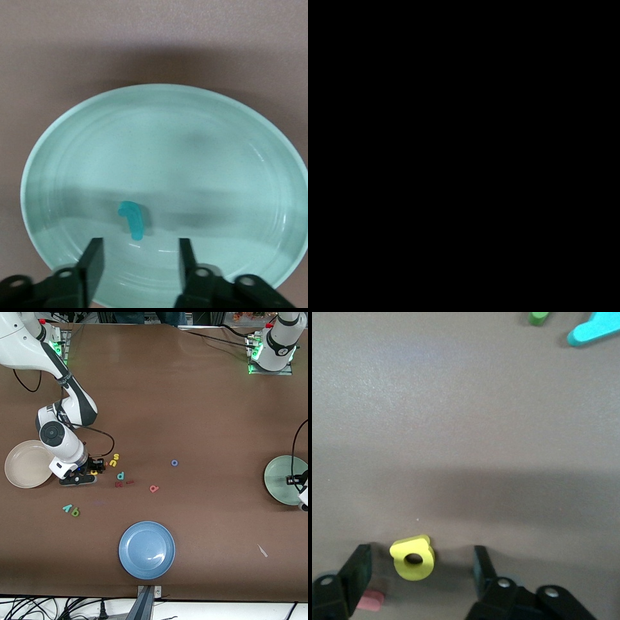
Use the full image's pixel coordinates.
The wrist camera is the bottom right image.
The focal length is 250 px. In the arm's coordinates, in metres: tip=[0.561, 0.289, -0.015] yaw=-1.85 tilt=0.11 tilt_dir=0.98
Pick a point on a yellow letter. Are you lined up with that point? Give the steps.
Yellow letter: at (414, 558)
Where the gripper would land: (423, 557)
Gap right in the picture ≈ -0.004 m
Gap up in the picture ≈ 0.003 m
Picture right, in the arm's axes = (cos(yaw), sin(yaw)) = (cos(-1.85), sin(-1.85)) = (-0.276, -0.961)
Picture up, in the arm's axes = (-sin(yaw), cos(yaw)) = (0.961, -0.276)
Move = gap right · picture right + gap up · picture up = -0.004 · (-0.276, -0.961) + 0.003 · (0.961, -0.276) = (0.004, 0.003) m
Target = tip + move = (0.561, 0.289) + (0.004, 0.003) = (0.565, 0.292) m
Distance to move = √(0.004² + 0.003²) = 0.005 m
Lined up (within 0.02 m)? 0.005 < 0.02, so yes
